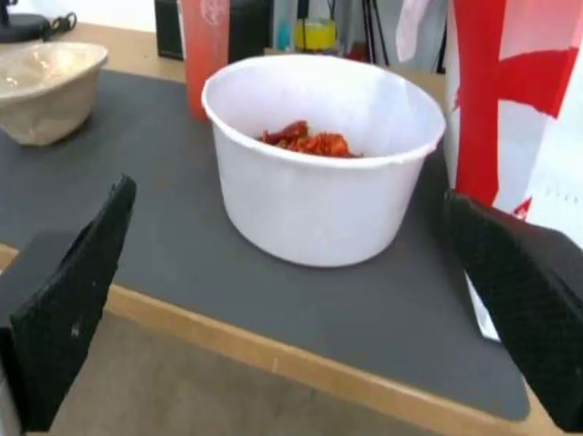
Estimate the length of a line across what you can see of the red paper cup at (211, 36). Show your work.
Physical span ≈ 6.4 cm
Endpoints: (182, 36), (228, 36)
Span in the image = 228 − 182 = 46 px
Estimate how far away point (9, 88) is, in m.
0.492
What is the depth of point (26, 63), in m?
0.534
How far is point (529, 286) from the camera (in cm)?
8.5
